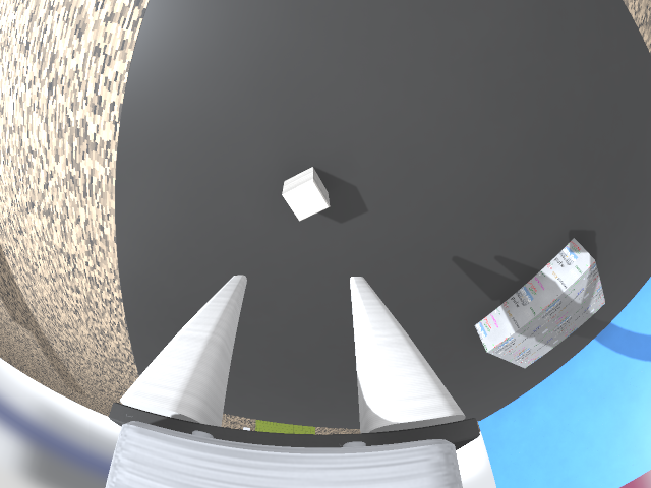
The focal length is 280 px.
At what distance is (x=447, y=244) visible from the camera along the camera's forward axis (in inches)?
10.22

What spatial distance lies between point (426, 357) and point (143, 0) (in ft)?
3.671

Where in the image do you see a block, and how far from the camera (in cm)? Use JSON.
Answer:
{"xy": [305, 194], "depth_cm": 19.3}

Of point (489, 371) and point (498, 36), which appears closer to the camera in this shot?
point (498, 36)

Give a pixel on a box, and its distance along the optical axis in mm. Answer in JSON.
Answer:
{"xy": [544, 308], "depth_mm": 270}

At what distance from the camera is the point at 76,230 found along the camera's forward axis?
3.041 feet

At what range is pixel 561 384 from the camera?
1.756 feet

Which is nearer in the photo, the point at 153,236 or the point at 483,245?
the point at 153,236

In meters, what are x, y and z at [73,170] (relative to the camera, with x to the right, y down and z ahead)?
(-0.977, -0.286, 0.768)

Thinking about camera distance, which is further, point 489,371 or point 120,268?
point 489,371

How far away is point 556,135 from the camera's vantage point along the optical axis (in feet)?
0.623

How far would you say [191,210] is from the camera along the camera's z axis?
22.2 cm

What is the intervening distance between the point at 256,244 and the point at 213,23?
7.21 inches

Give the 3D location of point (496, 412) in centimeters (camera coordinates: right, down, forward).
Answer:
(56.7, 55.7, 70.3)

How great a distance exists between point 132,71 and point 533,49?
12.19 inches

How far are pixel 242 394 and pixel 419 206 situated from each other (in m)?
0.433

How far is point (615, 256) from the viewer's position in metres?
0.301

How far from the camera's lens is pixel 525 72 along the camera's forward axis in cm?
15.9

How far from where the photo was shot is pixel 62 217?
34.60 inches
